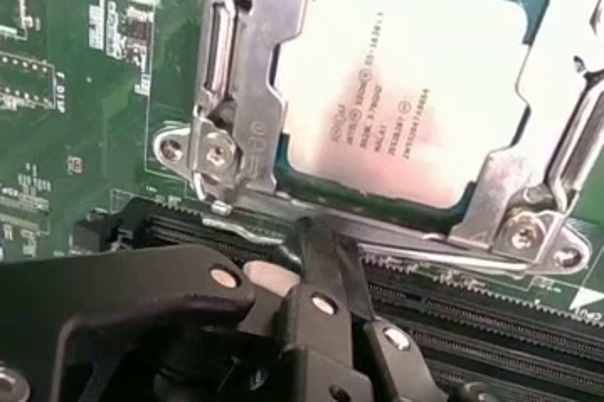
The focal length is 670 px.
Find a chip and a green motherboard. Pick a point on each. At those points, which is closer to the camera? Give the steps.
Chip: at (396, 79), depth ~ 13.1 cm
Green motherboard: at (17, 24), depth ~ 15.1 cm
Depths: 13.1 < 15.1
Closer to the camera: chip
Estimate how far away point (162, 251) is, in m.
0.108
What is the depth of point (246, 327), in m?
0.111
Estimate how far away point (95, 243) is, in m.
0.158
